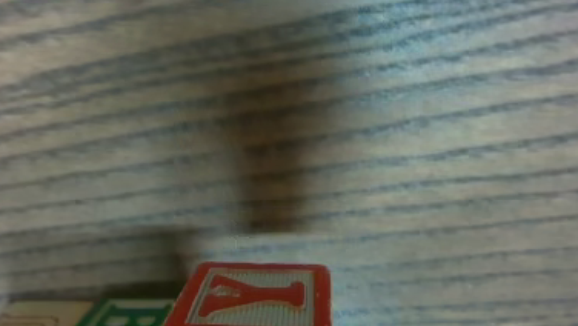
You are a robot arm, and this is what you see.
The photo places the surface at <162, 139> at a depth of 5 inches.
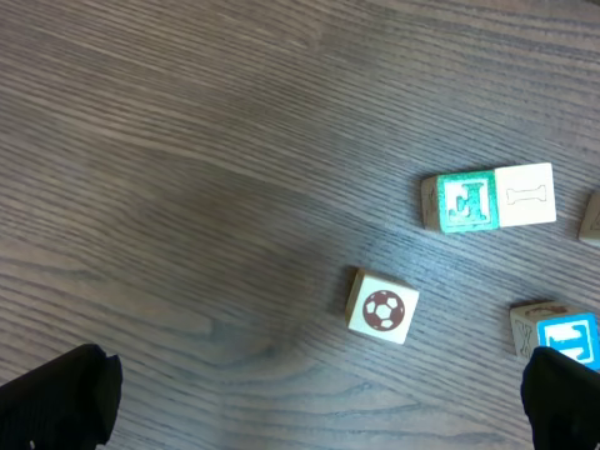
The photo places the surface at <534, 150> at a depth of 9 inches.
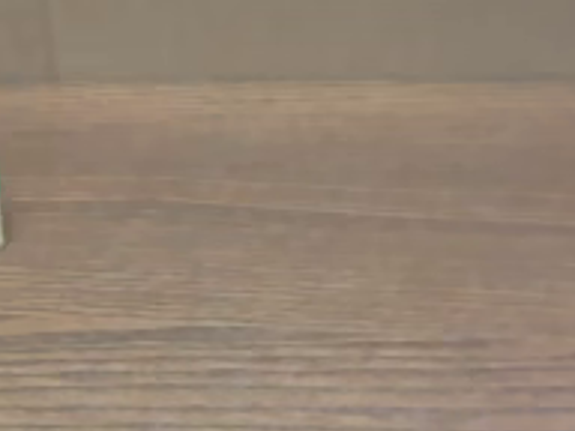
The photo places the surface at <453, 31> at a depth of 24 inches.
